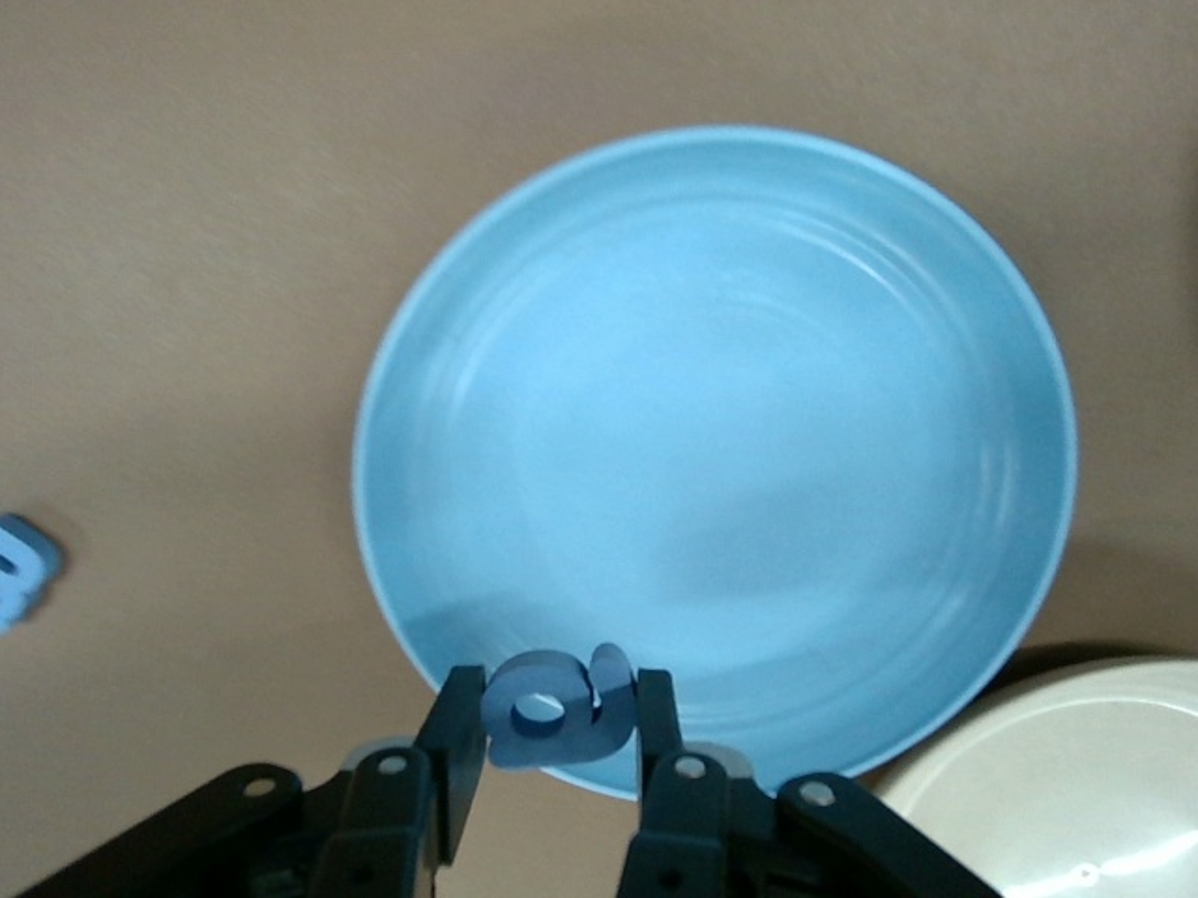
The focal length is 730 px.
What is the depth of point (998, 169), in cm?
19.6
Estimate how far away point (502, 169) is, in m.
0.20
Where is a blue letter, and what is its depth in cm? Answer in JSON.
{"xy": [553, 708], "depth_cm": 15.1}
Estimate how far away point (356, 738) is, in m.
0.25
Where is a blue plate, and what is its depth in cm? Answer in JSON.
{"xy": [749, 431], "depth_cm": 21.5}
